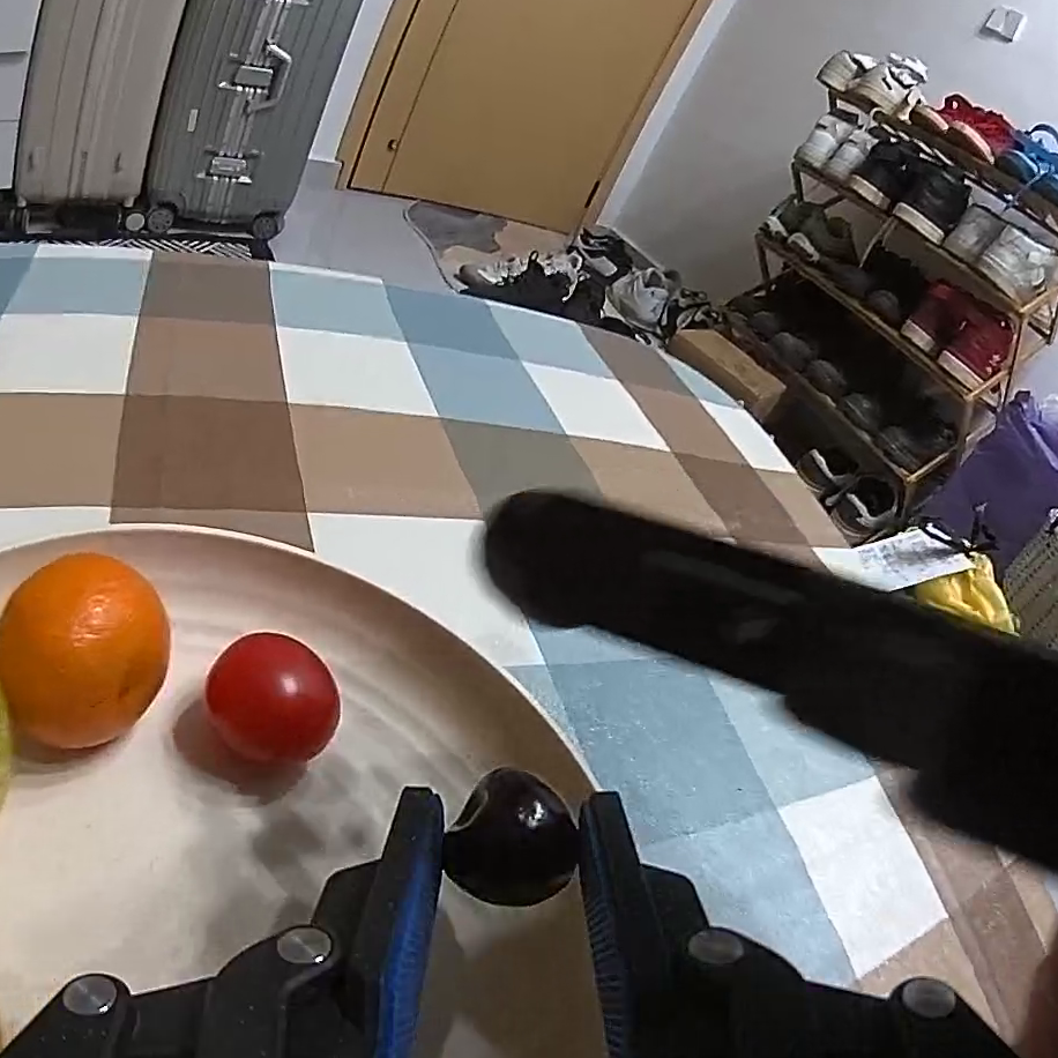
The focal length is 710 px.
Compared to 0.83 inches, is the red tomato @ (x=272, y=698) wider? yep
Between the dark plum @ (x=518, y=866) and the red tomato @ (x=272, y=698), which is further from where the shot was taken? The red tomato is deeper.
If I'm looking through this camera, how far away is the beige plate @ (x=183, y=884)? I'd estimate 5.2 inches.
